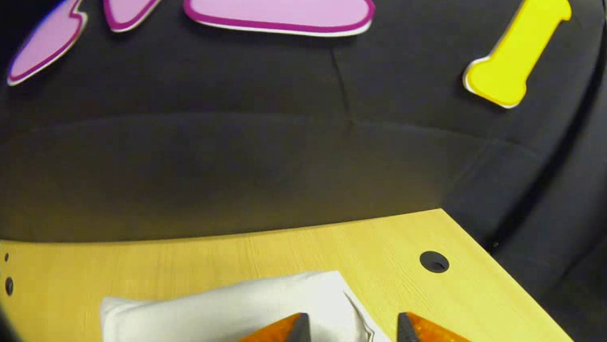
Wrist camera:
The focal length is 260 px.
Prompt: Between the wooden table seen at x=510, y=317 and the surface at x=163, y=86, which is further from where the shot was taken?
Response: wooden table seen at x=510, y=317

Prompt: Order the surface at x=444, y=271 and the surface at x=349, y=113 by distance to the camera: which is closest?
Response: surface at x=349, y=113

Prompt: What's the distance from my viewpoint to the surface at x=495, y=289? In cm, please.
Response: 31

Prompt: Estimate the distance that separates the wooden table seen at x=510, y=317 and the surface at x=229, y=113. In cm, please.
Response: 49

